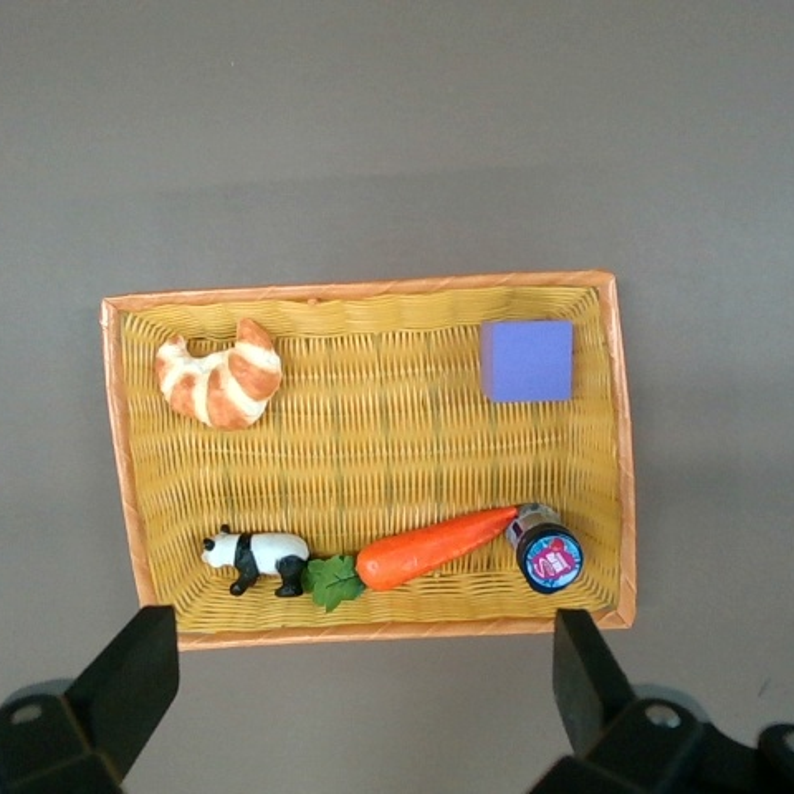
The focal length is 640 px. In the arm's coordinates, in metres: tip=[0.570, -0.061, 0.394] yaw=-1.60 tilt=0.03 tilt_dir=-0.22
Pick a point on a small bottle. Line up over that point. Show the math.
Small bottle: at (550, 553)
Going straight down, the gripper lands at: (392, 449)
Error right in the picture ≈ 0.118 m
Error up in the picture ≈ -0.071 m
Picture right, in the arm's axes = (cos(yaw), sin(yaw)) = (cos(-1.60), sin(-1.60)) = (-0.029, -1.000)
Picture up, in the arm's axes = (-sin(yaw), cos(yaw)) = (1.000, -0.029)
Move = error right * picture right + error up * picture up = 0.118 * (-0.029, -1.000) + (-0.071) * (1.000, -0.029) = (-0.074, -0.116) m
Goal = tip + move = (0.570, -0.061) + (-0.074, -0.116) = (0.496, -0.177) m
Distance to move = sqrt((-0.074)^2 + (-0.116)^2) = 0.138 m
Lined up before moving (within 0.02 m)? 0.138 >= 0.02, so no
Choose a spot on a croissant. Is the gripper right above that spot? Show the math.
Croissant: at (222, 389)
Going straight down, the gripper lands at: (392, 449)
Error right in the picture ≈ -0.131 m
Error up in the picture ≈ 0.056 m
Picture right, in the arm's axes = (cos(yaw), sin(yaw)) = (cos(-1.60), sin(-1.60)) = (-0.029, -1.000)
Picture up, in the arm's axes = (-sin(yaw), cos(yaw)) = (1.000, -0.029)
Move = error right * picture right + error up * picture up = -0.131 * (-0.029, -1.000) + 0.056 * (1.000, -0.029) = (0.060, 0.129) m
Goal = tip + move = (0.570, -0.061) + (0.060, 0.129) = (0.630, 0.068) m
Distance to move = sqrt(0.060^2 + 0.129^2) = 0.142 m
Lined up (within 0.02 m)? 0.142 >= 0.02, so no
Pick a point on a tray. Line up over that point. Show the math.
Tray: at (379, 439)
Going straight down, the gripper lands at: (392, 449)
Error right in the picture ≈ -0.010 m
Error up in the picture ≈ 0.009 m
Picture right, in the arm's axes = (cos(yaw), sin(yaw)) = (cos(-1.60), sin(-1.60)) = (-0.029, -1.000)
Picture up, in the arm's axes = (-sin(yaw), cos(yaw)) = (1.000, -0.029)
Move = error right * picture right + error up * picture up = -0.010 * (-0.029, -1.000) + 0.009 * (1.000, -0.029) = (0.009, 0.010) m
Goal = tip + move = (0.570, -0.061) + (0.009, 0.010) = (0.579, -0.051) m
Distance to move = sqrt(0.009^2 + 0.010^2) = 0.013 m
Lined up before moving (within 0.02 m)? 0.013 < 0.02, so yes
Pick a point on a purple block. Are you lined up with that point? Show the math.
Purple block: at (526, 356)
Going straight down, the gripper lands at: (392, 449)
Error right in the picture ≈ 0.105 m
Error up in the picture ≈ 0.077 m
Picture right, in the arm's axes = (cos(yaw), sin(yaw)) = (cos(-1.60), sin(-1.60)) = (-0.029, -1.000)
Picture up, in the arm's axes = (-sin(yaw), cos(yaw)) = (1.000, -0.029)
Move = error right * picture right + error up * picture up = 0.105 * (-0.029, -1.000) + 0.077 * (1.000, -0.029) = (0.074, -0.107) m
Goal = tip + move = (0.570, -0.061) + (0.074, -0.107) = (0.644, -0.168) m
Distance to move = sqrt(0.074^2 + (-0.107)^2) = 0.130 m
Lined up (within 0.02 m)? 0.130 >= 0.02, so no
